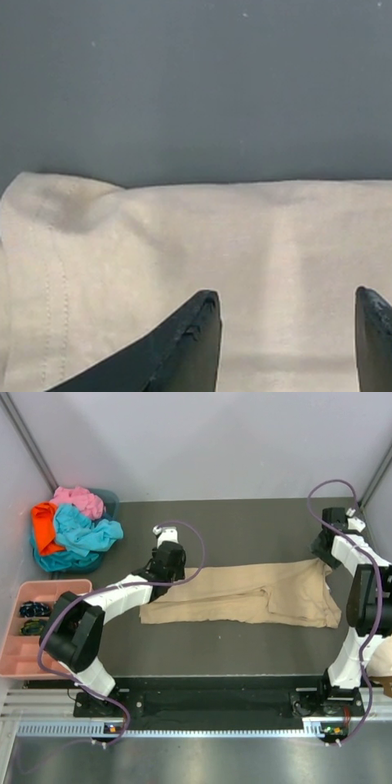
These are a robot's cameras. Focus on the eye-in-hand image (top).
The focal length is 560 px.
Input: The spot at 176,368 and the spot at 274,6: which is further from the camera? Reply in plain English.
Output: I'd go with the spot at 274,6.
Input: What depth does the camera see the spot at 287,256 at? Reply in plain English.
Output: I'd estimate 8.5 in.
Input: What is the direct line distance between the spot at 287,256 and the spot at 274,6? Reply in plain English.
Output: Roughly 4.2 in.
